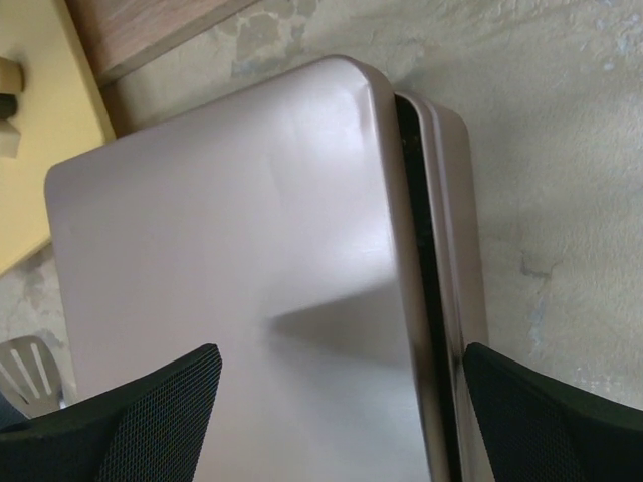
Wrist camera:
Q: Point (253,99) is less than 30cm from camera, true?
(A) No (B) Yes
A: B
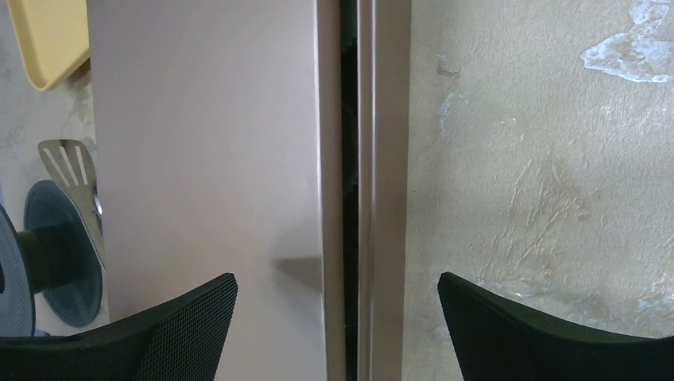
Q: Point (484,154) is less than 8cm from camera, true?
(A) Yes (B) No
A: B
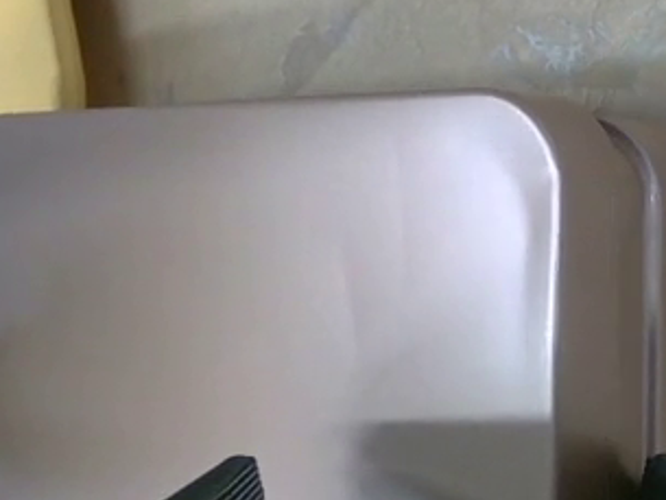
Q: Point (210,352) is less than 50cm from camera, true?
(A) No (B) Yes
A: B
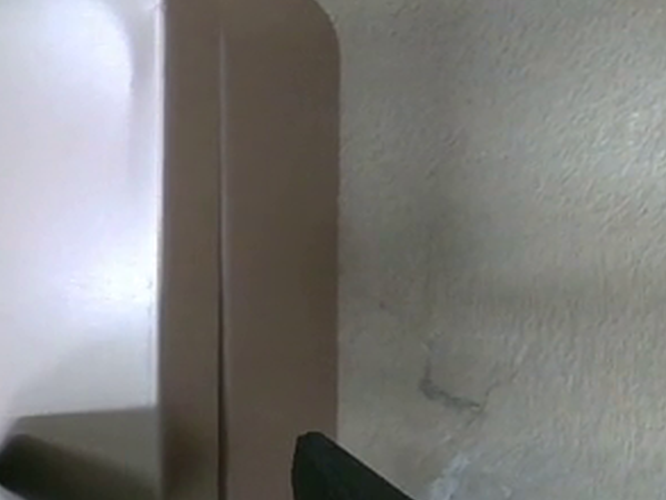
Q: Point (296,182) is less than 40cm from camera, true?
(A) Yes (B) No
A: A
